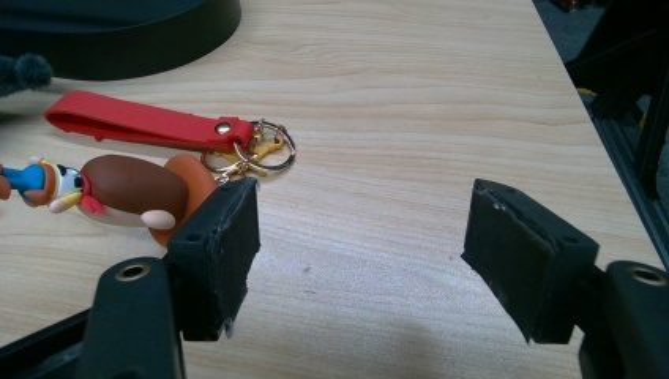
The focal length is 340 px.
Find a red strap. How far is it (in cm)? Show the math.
Position in the image: (89, 114)
Endpoints: (48, 108), (247, 142)
Apparent span = √((247 − 48)² + (142 − 108)²) = 202 px
True span ≈ 10.2 cm
Distance from the camera = focal length × true span ÷ apparent span = 340 × 10.2 ÷ 202 = 17.2 cm
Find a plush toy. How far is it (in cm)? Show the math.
Position in the image: (26, 73)
Endpoints: (24, 56), (26, 89)
Apparent span = √((26 − 24)² + (89 − 56)²) = 33 px
True span ≈ 1.6 cm
Distance from the camera = focal length × true span ÷ apparent span = 340 × 1.6 ÷ 33 = 16.5 cm
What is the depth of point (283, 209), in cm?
15.1
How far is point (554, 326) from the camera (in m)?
0.069
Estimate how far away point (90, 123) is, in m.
0.172
